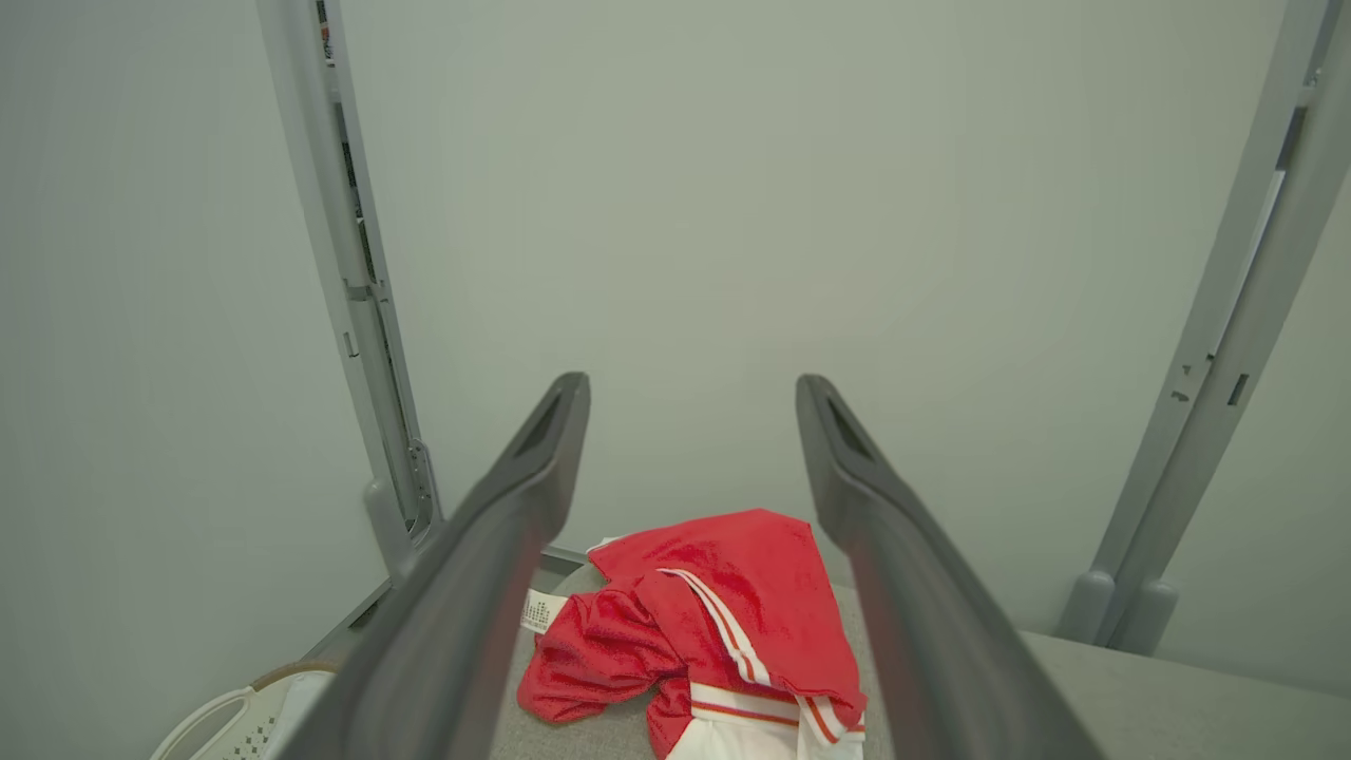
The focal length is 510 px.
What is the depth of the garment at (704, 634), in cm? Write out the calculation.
Actual span: about 19.1 cm
Edges: (540, 636), (842, 634)
Span in the image = sqrt((842 - 540)^2 + (636 - 634)^2) = 302 px
Depth = focal length * actual span / span in the image = 510 * 19.1 / 302 = 32.3 cm
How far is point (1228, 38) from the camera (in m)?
0.39
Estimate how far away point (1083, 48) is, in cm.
42.8
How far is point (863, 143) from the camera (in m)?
0.51
